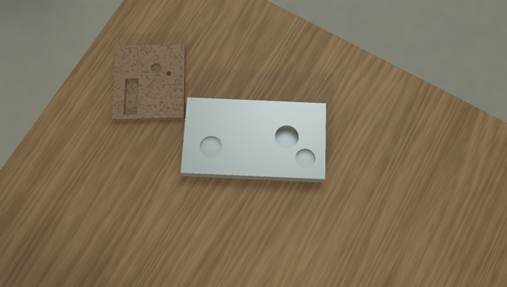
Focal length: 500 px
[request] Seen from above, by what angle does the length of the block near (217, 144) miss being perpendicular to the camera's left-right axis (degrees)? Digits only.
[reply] 86
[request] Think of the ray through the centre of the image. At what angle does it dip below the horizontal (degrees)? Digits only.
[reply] 75
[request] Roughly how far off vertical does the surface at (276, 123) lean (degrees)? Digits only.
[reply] 90
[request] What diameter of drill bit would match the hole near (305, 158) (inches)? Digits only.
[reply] 1
